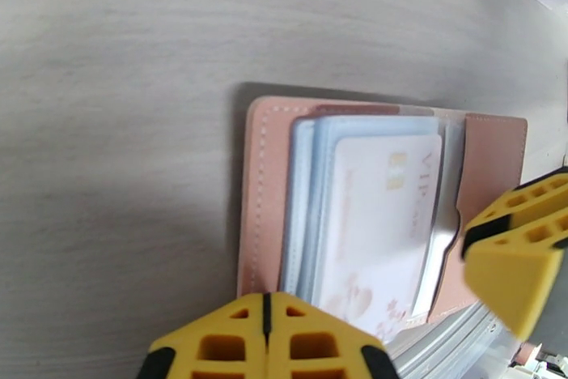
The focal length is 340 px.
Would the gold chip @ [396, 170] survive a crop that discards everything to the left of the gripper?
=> yes
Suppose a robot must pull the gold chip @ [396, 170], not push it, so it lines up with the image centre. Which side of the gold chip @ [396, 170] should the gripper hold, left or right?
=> left
